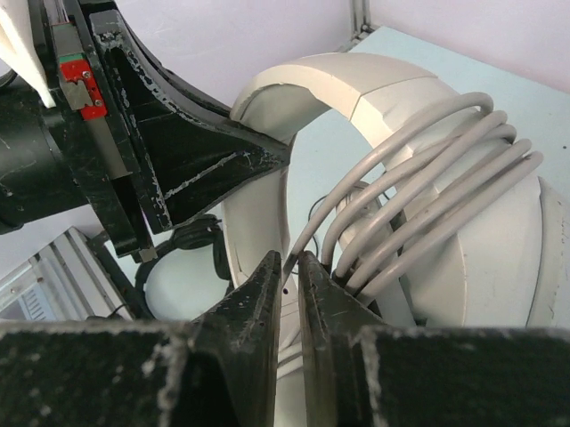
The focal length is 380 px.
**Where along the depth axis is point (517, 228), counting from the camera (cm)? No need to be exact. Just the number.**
10

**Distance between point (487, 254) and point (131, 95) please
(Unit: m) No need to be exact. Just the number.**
0.13

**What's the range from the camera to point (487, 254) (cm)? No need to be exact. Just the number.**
10

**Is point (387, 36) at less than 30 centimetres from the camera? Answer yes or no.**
No

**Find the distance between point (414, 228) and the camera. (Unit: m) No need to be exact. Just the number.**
0.10

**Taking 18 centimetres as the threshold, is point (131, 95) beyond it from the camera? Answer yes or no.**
No

